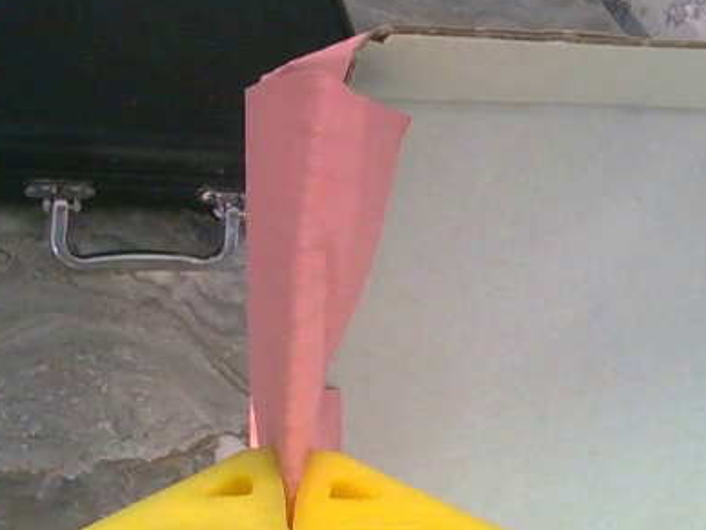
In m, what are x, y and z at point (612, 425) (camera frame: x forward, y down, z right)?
(0.144, 0.030, 0.049)

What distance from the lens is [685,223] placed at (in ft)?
0.46

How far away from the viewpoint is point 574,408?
0.454 ft

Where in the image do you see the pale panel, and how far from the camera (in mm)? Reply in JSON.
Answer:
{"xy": [595, 317], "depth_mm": 136}

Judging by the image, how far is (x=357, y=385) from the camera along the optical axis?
0.381 feet

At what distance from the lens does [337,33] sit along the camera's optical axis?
469 mm

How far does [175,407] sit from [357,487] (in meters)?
0.30

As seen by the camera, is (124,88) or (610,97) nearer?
(610,97)

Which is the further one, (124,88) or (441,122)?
(124,88)

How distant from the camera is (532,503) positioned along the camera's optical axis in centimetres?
13.9

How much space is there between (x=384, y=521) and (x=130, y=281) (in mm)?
334

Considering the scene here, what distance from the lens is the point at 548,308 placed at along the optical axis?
0.13m

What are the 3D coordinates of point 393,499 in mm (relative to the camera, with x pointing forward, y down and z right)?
(78, 25, 4)

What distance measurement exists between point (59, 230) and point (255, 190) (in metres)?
0.31

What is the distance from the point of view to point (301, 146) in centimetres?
7.8

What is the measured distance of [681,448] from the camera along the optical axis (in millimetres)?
154

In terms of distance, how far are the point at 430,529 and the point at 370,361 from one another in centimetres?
4.5

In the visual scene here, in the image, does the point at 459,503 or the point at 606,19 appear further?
the point at 606,19
